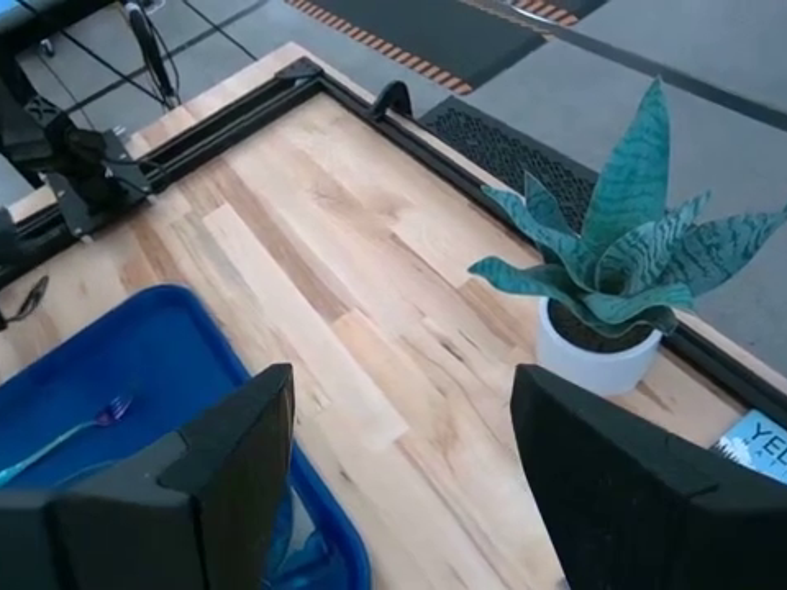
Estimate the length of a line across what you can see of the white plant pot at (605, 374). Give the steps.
True size: about 9.2 cm
Edge pixels: (538, 336), (648, 368)
Apparent size = sqrt((648 - 538)^2 + (368 - 336)^2) = 115 px
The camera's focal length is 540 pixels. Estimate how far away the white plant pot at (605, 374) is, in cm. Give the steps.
Depth = focal length * true size / apparent size = 540 * 9.2 / 115 = 43.2 cm
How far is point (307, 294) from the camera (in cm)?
62.1
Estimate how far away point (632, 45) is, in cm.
221.6
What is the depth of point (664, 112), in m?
0.367
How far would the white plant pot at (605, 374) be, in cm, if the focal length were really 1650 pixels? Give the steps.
Depth = focal length * true size / apparent size = 1650 * 9.2 / 115 = 132.0 cm
